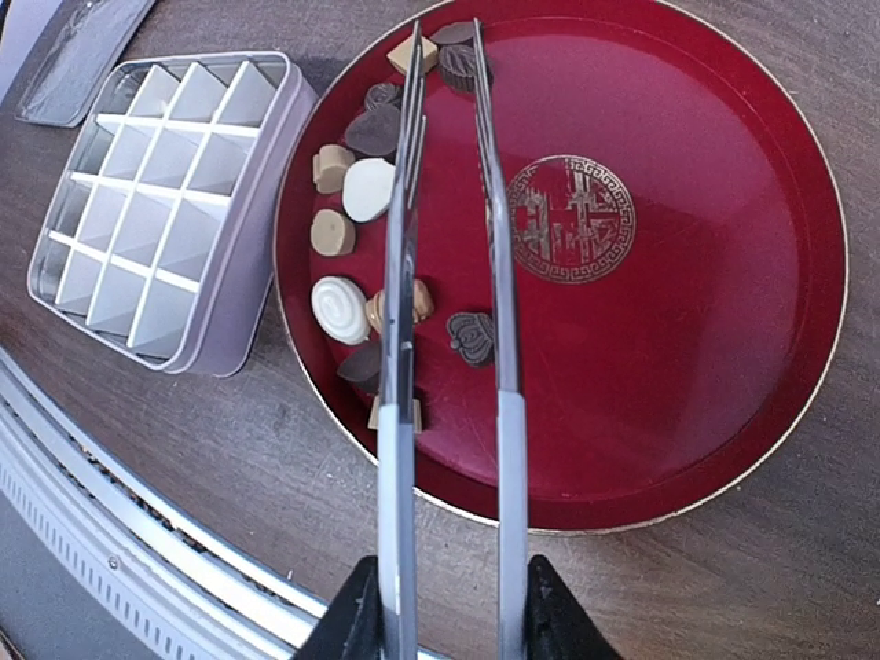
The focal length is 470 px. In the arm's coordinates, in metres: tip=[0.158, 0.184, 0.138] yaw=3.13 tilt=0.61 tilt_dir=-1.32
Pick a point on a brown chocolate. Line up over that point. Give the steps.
Brown chocolate: pixel (374, 131)
Going straight down, the gripper lands at: (454, 576)
Error right in the image ≈ -0.058 m
Error up in the image ≈ 0.182 m
Image right, in the arm's axes = (cos(yaw), sin(yaw)) = (cos(3.13), sin(3.13)) = (-1.000, 0.012)
Image up, in the arm's axes = (-sin(yaw), cos(yaw)) = (-0.012, -1.000)
Move = error right × image right + error up × image up = -0.058 × (-1.000, 0.012) + 0.182 × (-0.012, -1.000) = (0.056, -0.183) m
Target = tip + move = (0.158, 0.184) + (0.056, -0.183) = (0.214, 0.001) m
Length of the move = √(0.056² + (-0.183)²) = 0.191 m
Lined up before moving (within 0.02 m)? 0.191 ≥ 0.02, so no
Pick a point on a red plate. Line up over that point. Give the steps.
Red plate: pixel (674, 193)
Going straight down, the gripper lands at: (454, 576)
Error right in the image ≈ 0.097 m
Error up in the image ≈ 0.141 m
Image right, in the arm's axes = (cos(yaw), sin(yaw)) = (cos(3.13), sin(3.13)) = (-1.000, 0.012)
Image up, in the arm's axes = (-sin(yaw), cos(yaw)) = (-0.012, -1.000)
Move = error right × image right + error up × image up = 0.097 × (-1.000, 0.012) + 0.141 × (-0.012, -1.000) = (-0.099, -0.140) m
Target = tip + move = (0.158, 0.184) + (-0.099, -0.140) = (0.059, 0.044) m
Length of the move = √((-0.099)² + (-0.140)²) = 0.171 m
Lined up before moving (within 0.02 m)? 0.171 ≥ 0.02, so no
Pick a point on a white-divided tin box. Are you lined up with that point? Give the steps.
White-divided tin box: pixel (182, 206)
Going straight down, the gripper lands at: (454, 576)
Error right in the image ≈ -0.160 m
Error up in the image ≈ 0.142 m
Image right, in the arm's axes = (cos(yaw), sin(yaw)) = (cos(3.13), sin(3.13)) = (-1.000, 0.012)
Image up, in the arm's axes = (-sin(yaw), cos(yaw)) = (-0.012, -1.000)
Move = error right × image right + error up × image up = -0.160 × (-1.000, 0.012) + 0.142 × (-0.012, -1.000) = (0.158, -0.144) m
Target = tip + move = (0.158, 0.184) + (0.158, -0.144) = (0.316, 0.040) m
Length of the move = √(0.158² + (-0.144)²) = 0.214 m
Lined up (within 0.02 m)? 0.214 ≥ 0.02, so no
